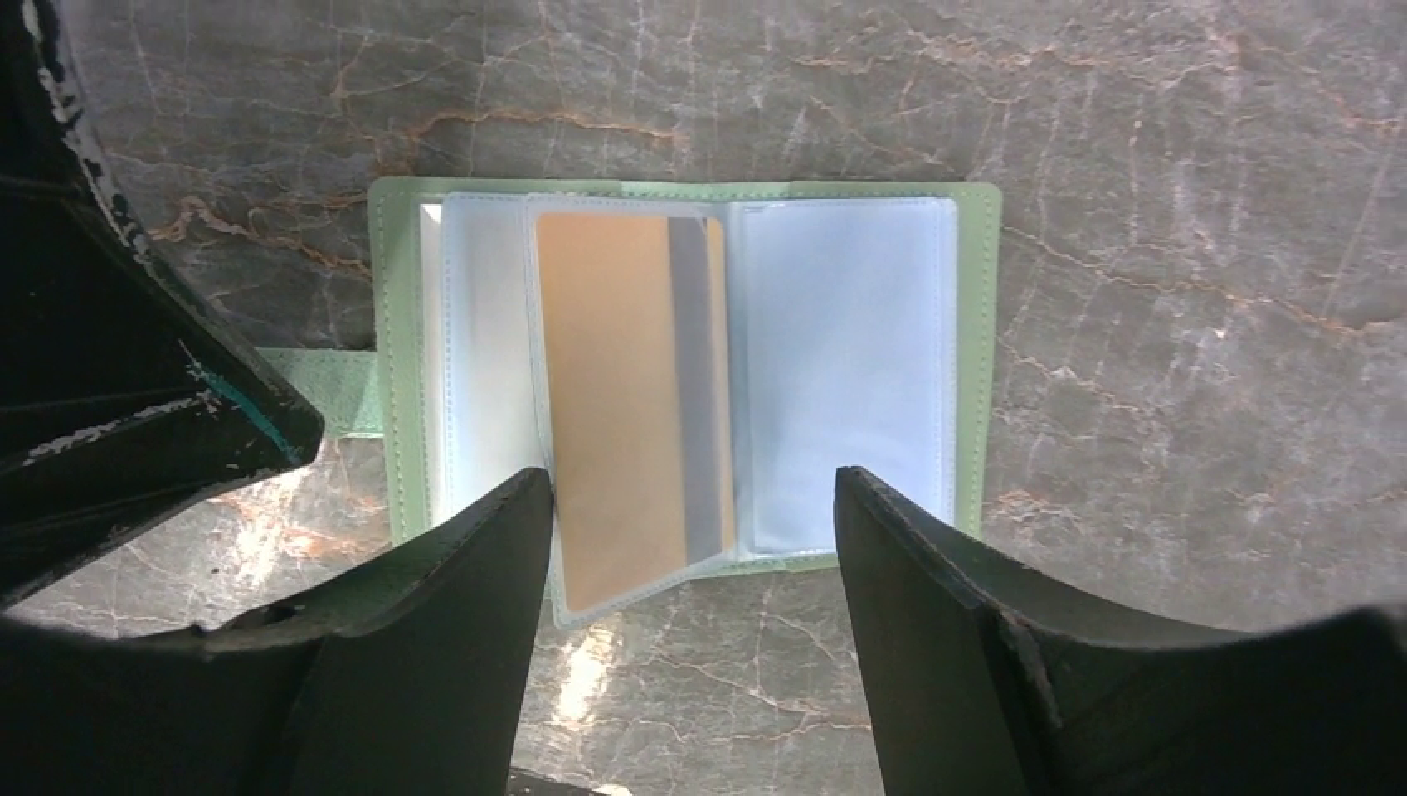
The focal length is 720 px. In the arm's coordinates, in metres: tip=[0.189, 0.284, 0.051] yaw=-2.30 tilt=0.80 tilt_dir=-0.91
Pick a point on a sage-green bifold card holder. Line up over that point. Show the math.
Sage-green bifold card holder: pixel (691, 344)
Going straight down, the gripper lands at: (676, 461)
Gap right in the picture ~ 0.004 m
Gap up in the picture ~ 0.028 m
Picture right, in the arm's axes = (cos(yaw), sin(yaw)) = (cos(-2.30), sin(-2.30)) = (-0.666, -0.746)
Picture up, in the arm's axes = (-sin(yaw), cos(yaw)) = (0.746, -0.666)
Move = gap right * picture right + gap up * picture up = 0.004 * (-0.666, -0.746) + 0.028 * (0.746, -0.666) = (0.018, -0.022) m
Target = tip + move = (0.189, 0.284) + (0.018, -0.022) = (0.207, 0.262) m
Distance to move = sqrt(0.018**2 + (-0.022)**2) = 0.028 m
Lined up to begin with (within 0.02 m)? 0.028 >= 0.02, so no
